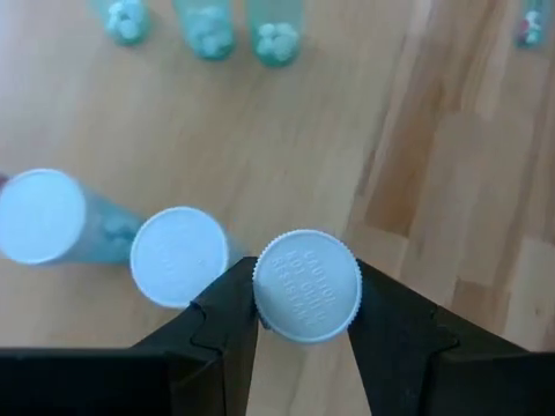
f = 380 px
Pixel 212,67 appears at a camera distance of 0.171 metres.
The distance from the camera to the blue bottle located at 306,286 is 0.087 metres.
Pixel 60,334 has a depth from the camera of 0.144 metres.
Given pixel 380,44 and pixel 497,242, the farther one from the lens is pixel 497,242.
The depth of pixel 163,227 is 0.098 metres.
